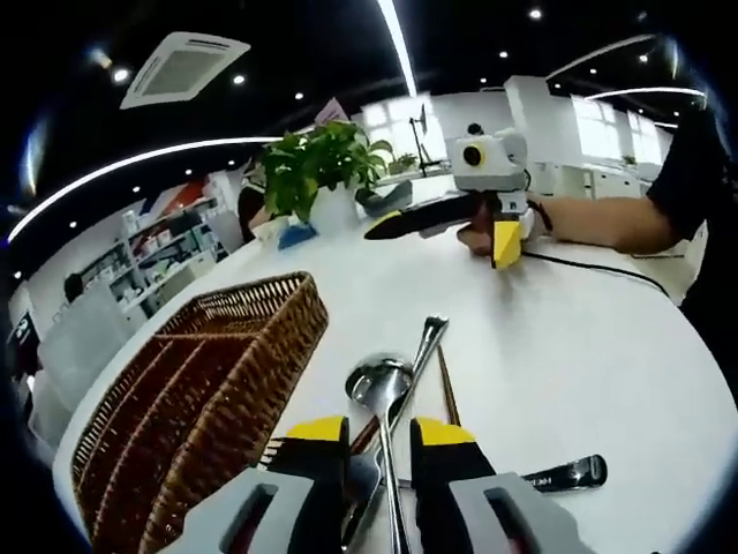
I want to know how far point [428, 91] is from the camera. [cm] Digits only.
344.6
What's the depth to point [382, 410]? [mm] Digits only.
130
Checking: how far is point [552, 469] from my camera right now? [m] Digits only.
0.076
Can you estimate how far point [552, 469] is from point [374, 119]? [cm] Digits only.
514.6
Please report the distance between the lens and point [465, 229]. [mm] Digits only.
282
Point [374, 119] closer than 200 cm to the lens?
no
